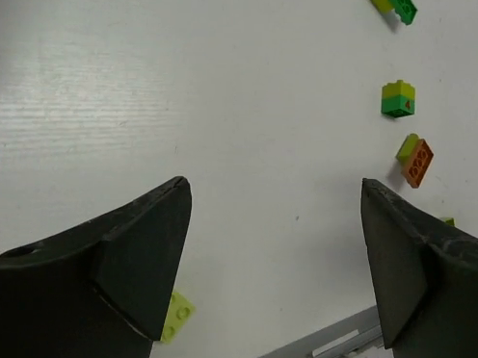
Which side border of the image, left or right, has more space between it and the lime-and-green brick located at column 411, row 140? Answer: left
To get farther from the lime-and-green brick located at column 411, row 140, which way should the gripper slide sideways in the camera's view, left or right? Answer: left
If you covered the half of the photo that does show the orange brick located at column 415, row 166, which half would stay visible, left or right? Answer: left
